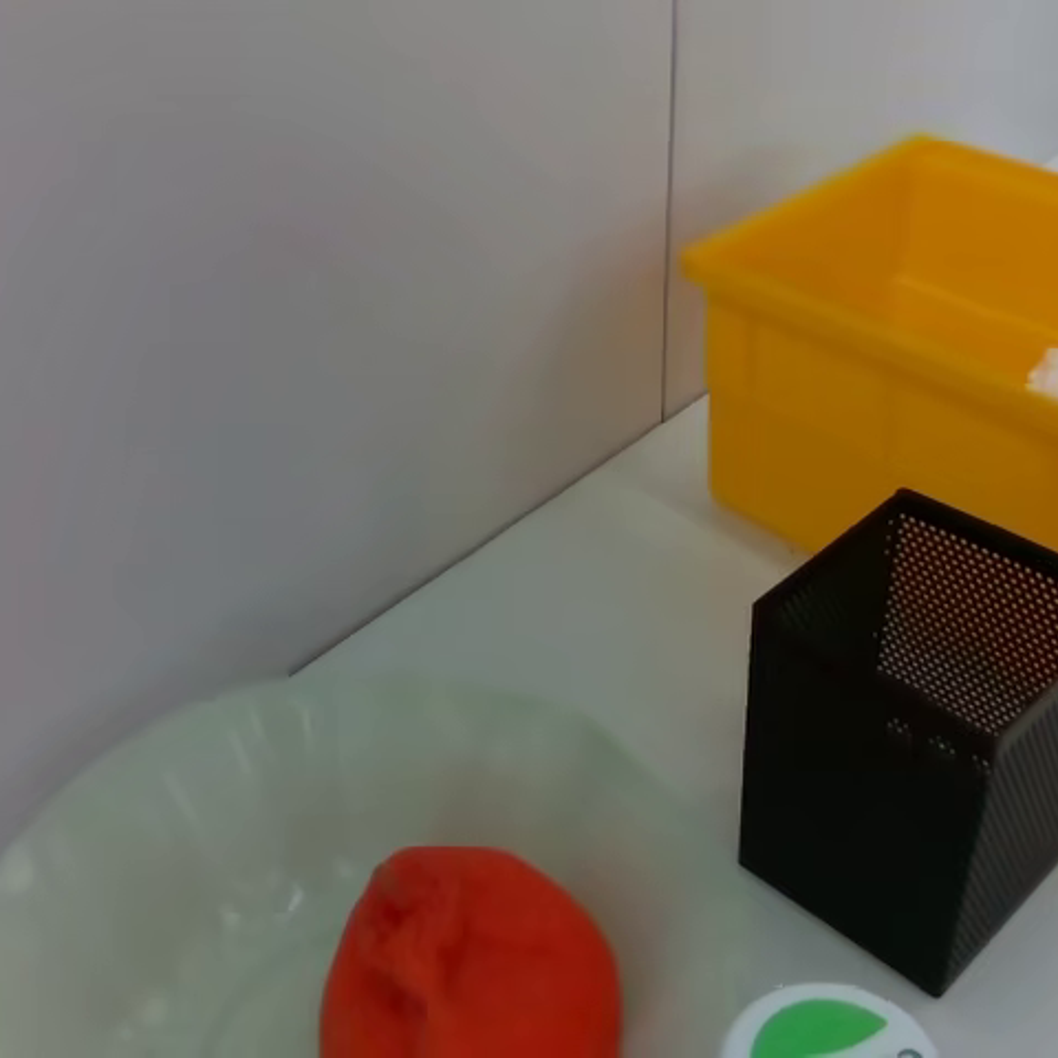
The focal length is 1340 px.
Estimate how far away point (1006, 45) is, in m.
0.702
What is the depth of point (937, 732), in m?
0.332
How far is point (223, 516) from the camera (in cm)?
46.1
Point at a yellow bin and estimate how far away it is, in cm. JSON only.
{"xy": [893, 375], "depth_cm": 45.2}
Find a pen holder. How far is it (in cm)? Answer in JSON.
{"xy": [926, 737], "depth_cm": 33.6}
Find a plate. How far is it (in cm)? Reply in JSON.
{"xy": [166, 882], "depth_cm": 41.5}
